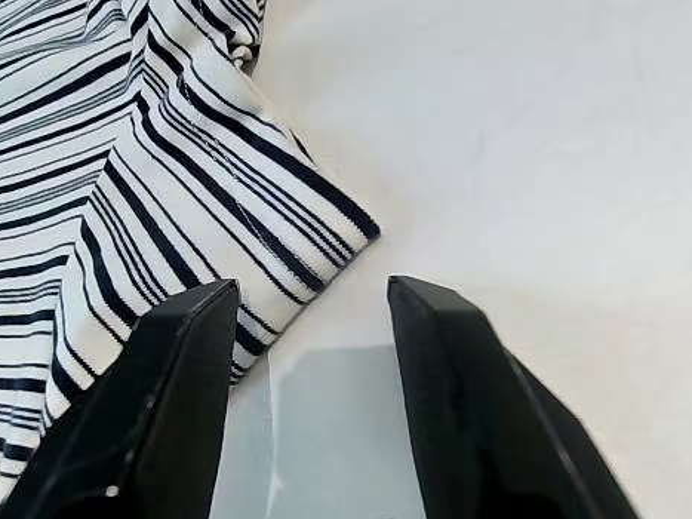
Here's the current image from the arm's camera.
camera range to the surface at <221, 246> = 12.6 cm.
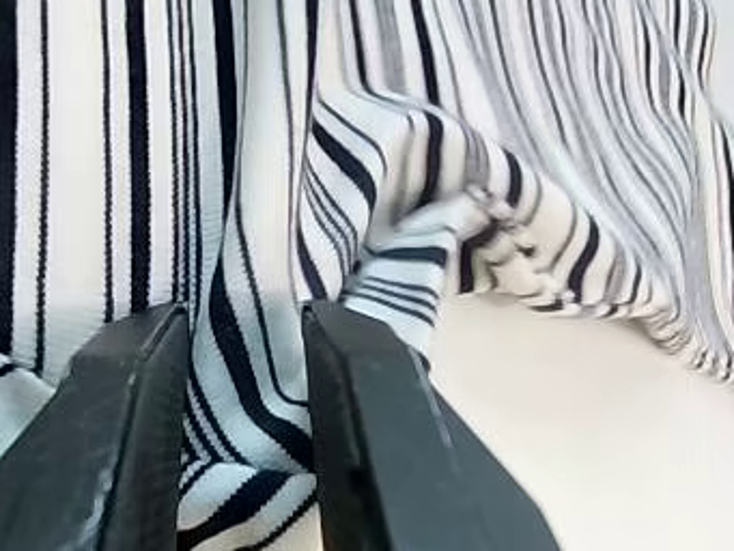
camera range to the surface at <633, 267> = 20.6 cm.
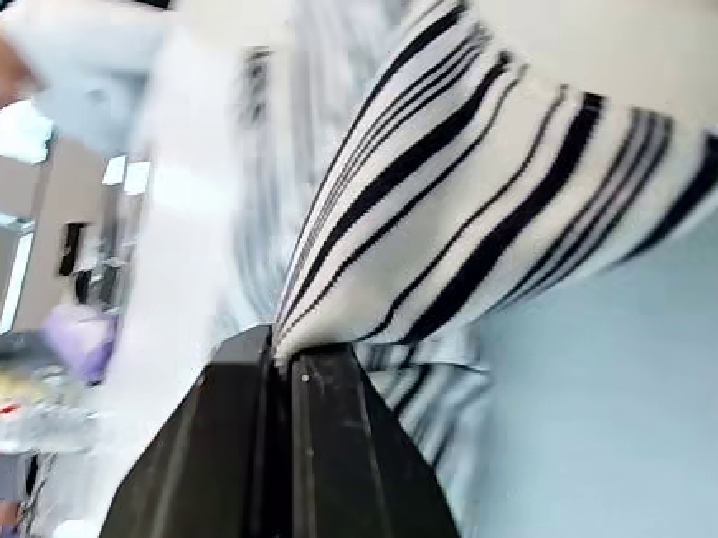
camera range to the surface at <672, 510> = 10.9 cm.
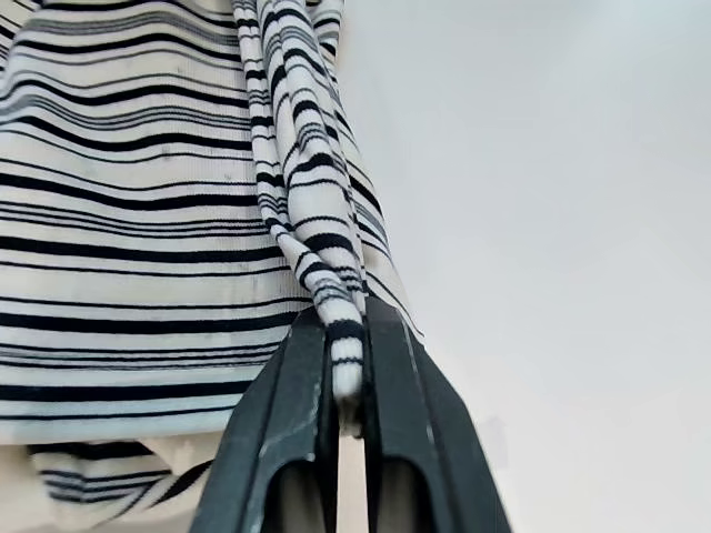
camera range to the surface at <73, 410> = 9.2 cm.
